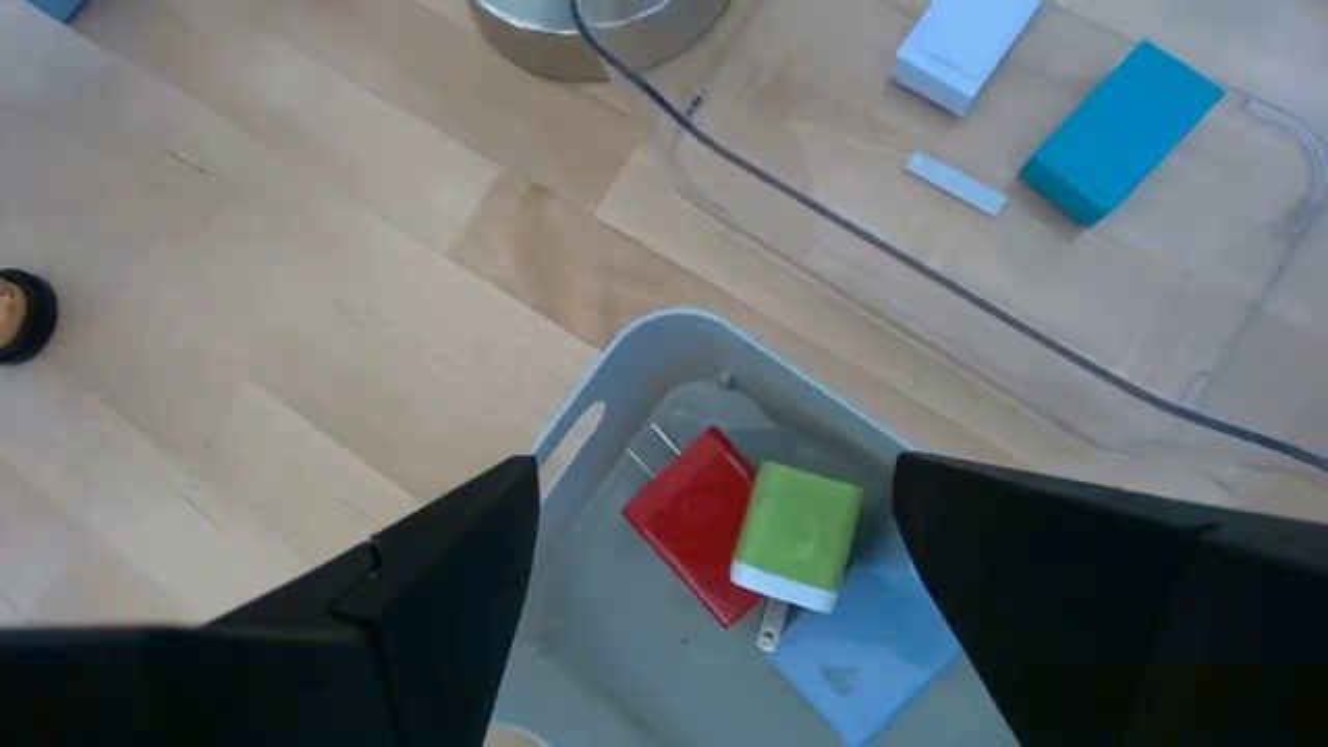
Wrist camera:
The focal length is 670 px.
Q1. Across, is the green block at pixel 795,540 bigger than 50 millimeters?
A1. No.

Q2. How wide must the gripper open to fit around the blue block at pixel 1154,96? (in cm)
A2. ~3.4 centimeters.

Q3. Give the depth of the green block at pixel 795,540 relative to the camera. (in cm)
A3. ~19.7 centimeters.

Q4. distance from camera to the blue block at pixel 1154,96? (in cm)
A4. ~24.4 centimeters.

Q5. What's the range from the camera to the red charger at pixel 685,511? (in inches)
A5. ~9.2 inches.

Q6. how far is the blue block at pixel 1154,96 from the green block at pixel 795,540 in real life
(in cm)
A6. ~21.2 centimeters.

